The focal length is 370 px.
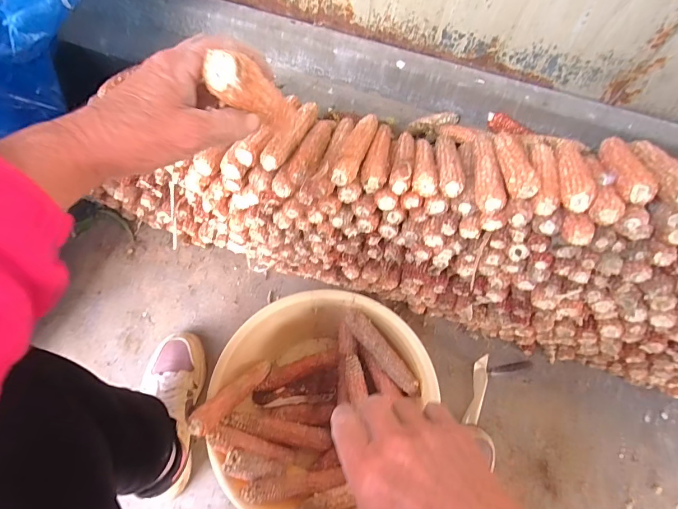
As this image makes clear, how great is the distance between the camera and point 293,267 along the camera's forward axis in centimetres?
67.8

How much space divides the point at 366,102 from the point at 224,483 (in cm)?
61.4

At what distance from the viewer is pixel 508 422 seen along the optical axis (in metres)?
0.651

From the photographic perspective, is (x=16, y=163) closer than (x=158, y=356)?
Yes

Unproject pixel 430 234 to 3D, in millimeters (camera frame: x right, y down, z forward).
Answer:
(122, -27, 493)

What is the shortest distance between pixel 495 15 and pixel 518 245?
0.315m

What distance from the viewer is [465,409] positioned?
2.153 feet

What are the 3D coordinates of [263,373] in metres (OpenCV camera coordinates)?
(-0.124, 0.195, 0.602)

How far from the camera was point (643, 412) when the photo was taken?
2.170 feet

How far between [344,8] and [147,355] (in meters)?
0.672

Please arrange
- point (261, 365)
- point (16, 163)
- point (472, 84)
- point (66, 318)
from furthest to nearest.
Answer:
point (66, 318)
point (261, 365)
point (472, 84)
point (16, 163)

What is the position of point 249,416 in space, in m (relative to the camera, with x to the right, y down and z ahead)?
(-0.133, 0.239, 0.542)

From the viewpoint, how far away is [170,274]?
717mm

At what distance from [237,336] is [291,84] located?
0.436 meters

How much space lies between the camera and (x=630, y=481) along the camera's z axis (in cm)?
62.1

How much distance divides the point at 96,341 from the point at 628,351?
35.27 inches

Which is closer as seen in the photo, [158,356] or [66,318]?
[158,356]

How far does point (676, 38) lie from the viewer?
1.494 ft

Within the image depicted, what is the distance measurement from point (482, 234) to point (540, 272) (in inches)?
3.60

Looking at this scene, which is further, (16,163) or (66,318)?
(66,318)

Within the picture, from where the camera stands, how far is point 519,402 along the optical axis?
663mm

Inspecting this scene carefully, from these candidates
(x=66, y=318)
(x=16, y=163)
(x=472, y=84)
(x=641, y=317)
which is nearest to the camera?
(x=16, y=163)

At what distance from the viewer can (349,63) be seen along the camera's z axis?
0.591 metres
